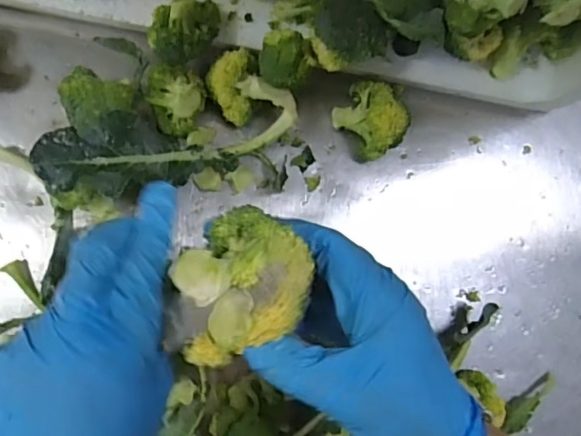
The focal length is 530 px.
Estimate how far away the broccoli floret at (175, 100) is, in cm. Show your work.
Opposite edges: (176, 66), (176, 137)
True size ≈ 5.1 cm
Apparent size = 137 - 66 = 71 px
Distance = focal length * true size / apparent size = 530 * 5.1 / 71 = 38.1 cm
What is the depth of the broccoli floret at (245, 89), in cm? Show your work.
Opposite edges: (240, 48), (262, 147)
True size ≈ 7.9 cm
Apparent size = sqrt((262 - 240)^2 + (147 - 48)^2) = 101 px
Distance = focal length * true size / apparent size = 530 * 7.9 / 101 = 41.5 cm
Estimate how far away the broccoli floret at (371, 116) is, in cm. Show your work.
Opposite edges: (350, 85), (397, 145)
True size ≈ 6.1 cm
Apparent size = sqrt((397 - 350)^2 + (145 - 85)^2) = 76 px
Distance = focal length * true size / apparent size = 530 * 6.1 / 76 = 42.5 cm
